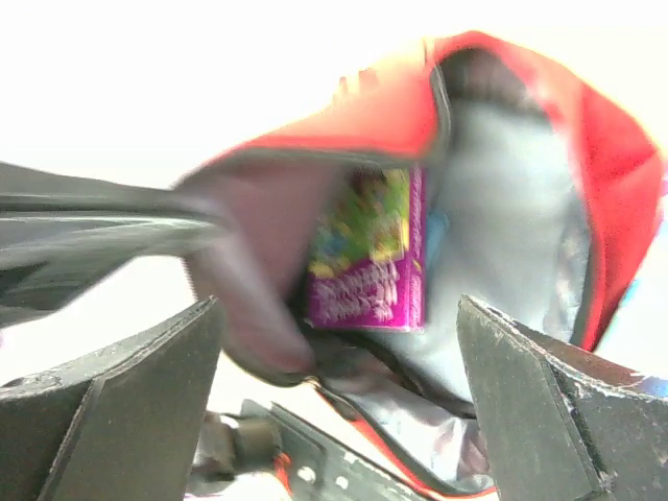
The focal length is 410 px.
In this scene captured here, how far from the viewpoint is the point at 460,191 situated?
15.14 inches

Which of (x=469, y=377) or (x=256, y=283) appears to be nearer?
(x=469, y=377)

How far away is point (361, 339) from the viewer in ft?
1.282

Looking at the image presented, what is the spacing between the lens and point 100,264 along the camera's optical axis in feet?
0.525

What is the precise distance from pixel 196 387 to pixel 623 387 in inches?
4.16

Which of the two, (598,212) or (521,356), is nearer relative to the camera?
(521,356)

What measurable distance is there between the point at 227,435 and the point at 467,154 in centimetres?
40.3

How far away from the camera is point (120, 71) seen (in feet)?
2.130

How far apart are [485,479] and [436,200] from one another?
24.0 centimetres

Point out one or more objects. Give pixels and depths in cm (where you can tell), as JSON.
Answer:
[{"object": "bag", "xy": [616, 177], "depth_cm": 25.3}, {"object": "purple book", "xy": [371, 256]}]

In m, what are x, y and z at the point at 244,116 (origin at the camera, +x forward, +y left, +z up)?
(0.775, 0.185, 0.266)

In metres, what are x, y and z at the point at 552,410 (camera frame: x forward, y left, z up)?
(0.081, -0.042, -0.031)

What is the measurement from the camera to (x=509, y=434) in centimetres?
10.2

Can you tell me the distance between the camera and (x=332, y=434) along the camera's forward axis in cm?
48.2

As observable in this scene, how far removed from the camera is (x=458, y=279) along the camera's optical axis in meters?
0.369

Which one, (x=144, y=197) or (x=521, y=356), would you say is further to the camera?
(x=144, y=197)

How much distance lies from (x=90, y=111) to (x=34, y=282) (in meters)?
0.598

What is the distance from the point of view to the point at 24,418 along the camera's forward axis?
0.056m
